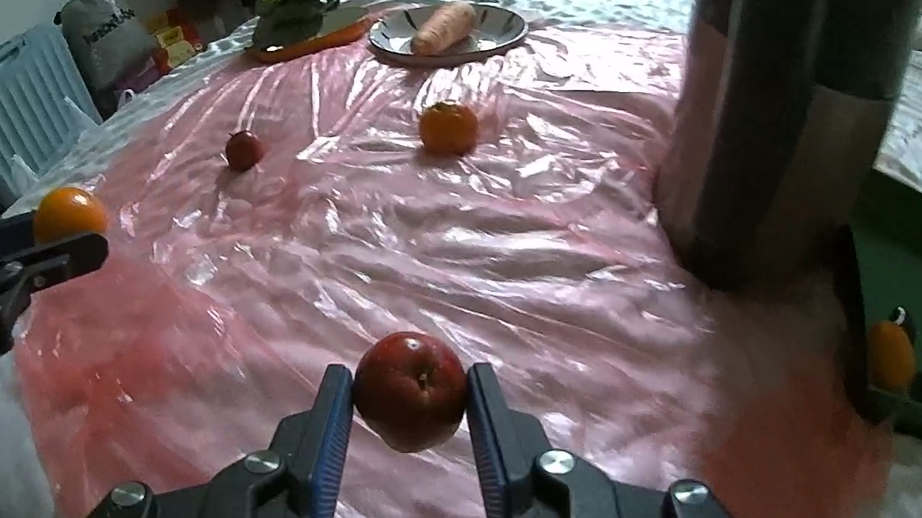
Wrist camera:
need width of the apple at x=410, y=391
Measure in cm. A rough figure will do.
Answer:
Roughly 3 cm
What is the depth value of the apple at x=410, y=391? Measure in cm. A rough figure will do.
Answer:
Roughly 11 cm
